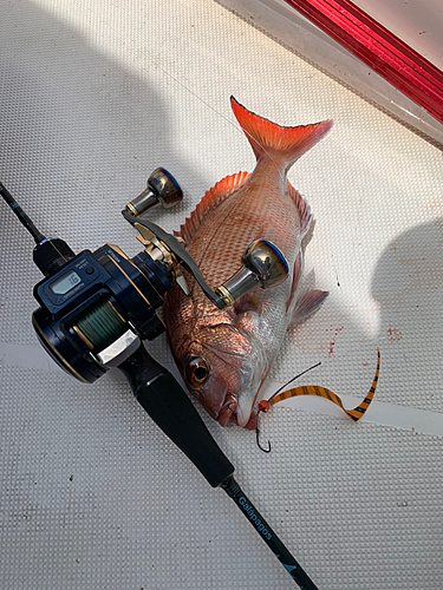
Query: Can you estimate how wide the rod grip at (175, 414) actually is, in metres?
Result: About 0.02 metres.
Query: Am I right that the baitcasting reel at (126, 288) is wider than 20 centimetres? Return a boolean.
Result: False
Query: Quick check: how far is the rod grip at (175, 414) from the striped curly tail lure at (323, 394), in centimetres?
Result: About 9 centimetres.
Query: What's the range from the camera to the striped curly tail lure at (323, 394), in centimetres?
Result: About 41 centimetres.
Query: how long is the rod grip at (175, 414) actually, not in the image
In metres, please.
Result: About 0.09 metres.
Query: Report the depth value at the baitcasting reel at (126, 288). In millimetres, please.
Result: About 345 millimetres.
